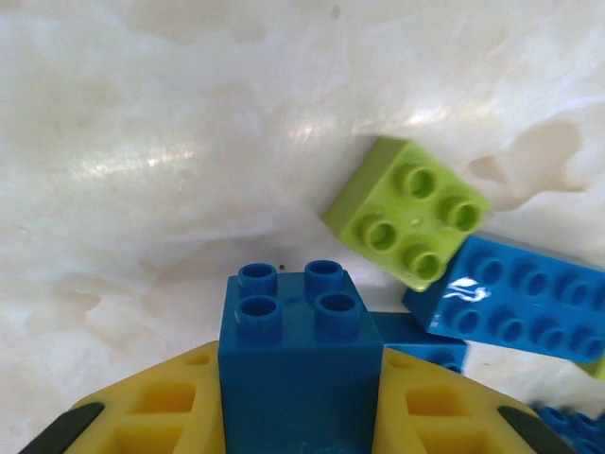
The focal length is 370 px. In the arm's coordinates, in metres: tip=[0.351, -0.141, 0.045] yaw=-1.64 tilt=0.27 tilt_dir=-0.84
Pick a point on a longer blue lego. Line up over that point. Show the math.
Longer blue lego: at (515, 298)
Spot straight below the gripper: (299, 365)
Gap right in the image ≈ 0.069 m
Gap up in the image ≈ 0.009 m
Image right, in the arm's axes = (cos(yaw), sin(yaw)) = (cos(-1.64), sin(-1.64)) = (-0.069, -0.998)
Image up, in the arm's axes = (-sin(yaw), cos(yaw)) = (0.998, -0.069)
Move = gap right · image right + gap up · image up = 0.069 · (-0.069, -0.998) + 0.009 · (0.998, -0.069) = (0.004, -0.069) m
New position = tip + move = (0.351, -0.141) + (0.004, -0.069) = (0.355, -0.210) m
Distance to move = √(0.004² + (-0.069)²) = 0.069 m
Lined up before the move (within 0.02 m)? 0.069 ≥ 0.02, so no
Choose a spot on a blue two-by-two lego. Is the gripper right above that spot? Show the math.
Blue two-by-two lego: at (298, 331)
Spot straight below the gripper: (299, 365)
Gap right in the image ≈ -0.003 m
Gap up in the image ≈ 0.019 m
Image right, in the arm's axes = (cos(yaw), sin(yaw)) = (cos(-1.64), sin(-1.64)) = (-0.069, -0.998)
Image up, in the arm's axes = (-sin(yaw), cos(yaw)) = (0.998, -0.069)
Move = gap right · image right + gap up · image up = -0.003 · (-0.069, -0.998) + 0.019 · (0.998, -0.069) = (0.019, 0.002) m
New position = tip + move = (0.351, -0.141) + (0.019, 0.002) = (0.370, -0.139) m
Distance to move = √(0.019² + 0.002²) = 0.019 m
Lined up (within 0.02 m)? 0.019 < 0.02, so yes
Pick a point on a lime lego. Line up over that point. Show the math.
Lime lego: at (406, 213)
Spot straight below the gripper: (299, 365)
Gap right in the image ≈ 0.030 m
Gap up in the image ≈ 0.036 m
Image right, in the arm's axes = (cos(yaw), sin(yaw)) = (cos(-1.64), sin(-1.64)) = (-0.069, -0.998)
Image up, in the arm's axes = (-sin(yaw), cos(yaw)) = (0.998, -0.069)
Move = gap right · image right + gap up · image up = 0.030 · (-0.069, -0.998) + 0.036 · (0.998, -0.069) = (0.034, -0.032) m
New position = tip + move = (0.351, -0.141) + (0.034, -0.032) = (0.385, -0.173) m
Distance to move = √(0.034² + (-0.032)²) = 0.047 m
Lined up before the move (within 0.02 m)? 0.047 ≥ 0.02, so no
